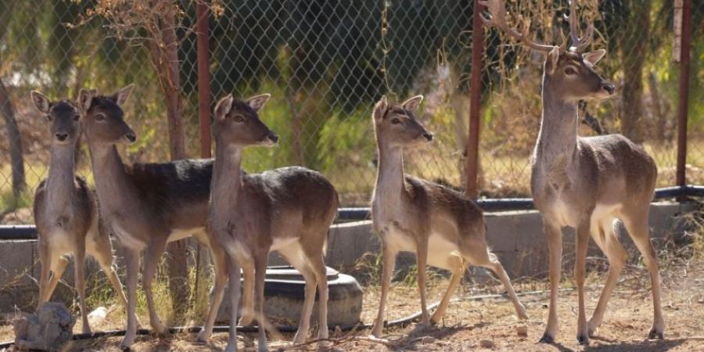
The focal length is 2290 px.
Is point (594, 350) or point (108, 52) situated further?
point (108, 52)

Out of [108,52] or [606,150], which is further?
[108,52]

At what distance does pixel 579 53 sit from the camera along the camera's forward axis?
15.4 metres

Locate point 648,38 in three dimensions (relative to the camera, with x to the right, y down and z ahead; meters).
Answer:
(3.37, -1.56, 26.00)

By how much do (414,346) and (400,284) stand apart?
4964 millimetres

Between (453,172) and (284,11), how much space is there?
2.74 meters

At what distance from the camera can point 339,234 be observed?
64.8 feet

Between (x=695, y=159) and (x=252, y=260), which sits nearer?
(x=252, y=260)

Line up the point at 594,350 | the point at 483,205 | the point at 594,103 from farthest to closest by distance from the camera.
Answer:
1. the point at 594,103
2. the point at 483,205
3. the point at 594,350

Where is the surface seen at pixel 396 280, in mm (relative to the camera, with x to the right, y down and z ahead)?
(399, 943, 20641)

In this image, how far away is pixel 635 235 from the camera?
16094 millimetres

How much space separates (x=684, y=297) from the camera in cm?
1850

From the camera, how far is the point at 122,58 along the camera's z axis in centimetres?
2198

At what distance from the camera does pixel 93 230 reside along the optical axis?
1625 centimetres

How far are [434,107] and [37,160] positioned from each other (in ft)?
14.4

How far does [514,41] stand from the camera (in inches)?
873

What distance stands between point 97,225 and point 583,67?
3.73 meters

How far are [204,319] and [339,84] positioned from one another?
6.65m

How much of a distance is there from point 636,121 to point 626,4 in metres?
1.34

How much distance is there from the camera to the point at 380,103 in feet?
54.6

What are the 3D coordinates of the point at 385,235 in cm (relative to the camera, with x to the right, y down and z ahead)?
(24, 43, 1661)

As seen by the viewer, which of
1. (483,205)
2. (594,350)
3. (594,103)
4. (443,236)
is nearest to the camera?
(594,350)

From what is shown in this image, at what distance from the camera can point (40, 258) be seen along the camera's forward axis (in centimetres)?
1578
